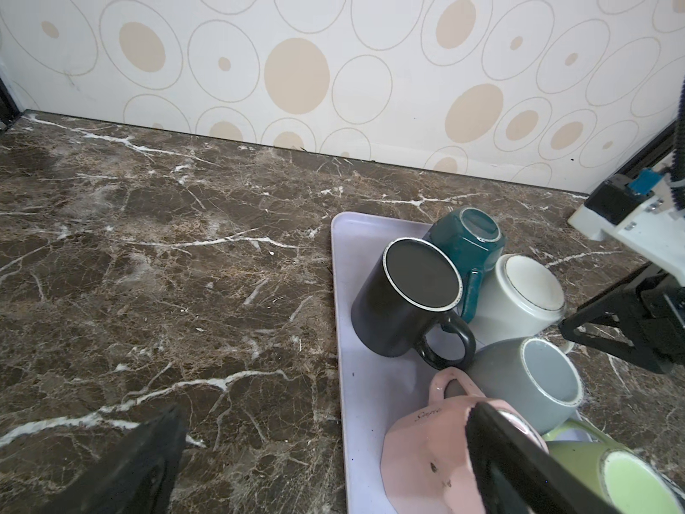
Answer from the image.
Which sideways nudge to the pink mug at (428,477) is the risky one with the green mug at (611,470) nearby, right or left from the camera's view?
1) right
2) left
1
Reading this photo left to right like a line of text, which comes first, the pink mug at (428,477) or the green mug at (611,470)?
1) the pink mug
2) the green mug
1
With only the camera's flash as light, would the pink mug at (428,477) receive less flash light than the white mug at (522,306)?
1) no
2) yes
1
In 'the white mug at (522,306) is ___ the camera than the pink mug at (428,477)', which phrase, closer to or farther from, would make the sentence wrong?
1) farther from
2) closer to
2
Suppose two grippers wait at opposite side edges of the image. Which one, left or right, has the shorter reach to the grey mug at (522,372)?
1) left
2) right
2
